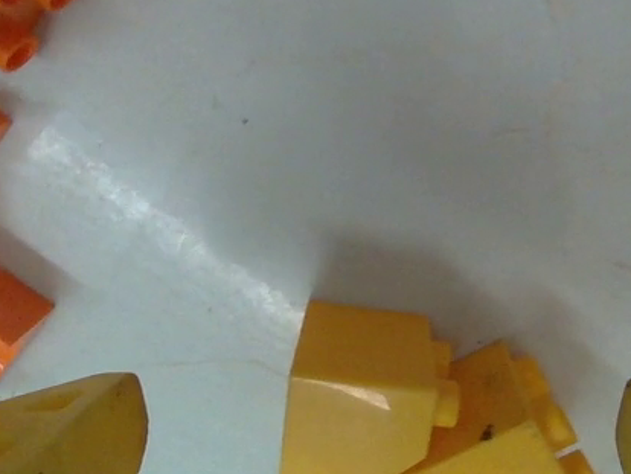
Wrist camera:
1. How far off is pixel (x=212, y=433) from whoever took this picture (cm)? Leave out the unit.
16.0
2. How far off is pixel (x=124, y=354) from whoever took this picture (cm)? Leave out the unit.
15.5
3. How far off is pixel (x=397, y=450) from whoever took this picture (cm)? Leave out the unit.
11.9
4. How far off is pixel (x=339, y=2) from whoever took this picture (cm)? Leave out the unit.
12.1
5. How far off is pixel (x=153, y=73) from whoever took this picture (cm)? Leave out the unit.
13.0
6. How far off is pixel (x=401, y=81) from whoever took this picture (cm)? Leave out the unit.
12.5
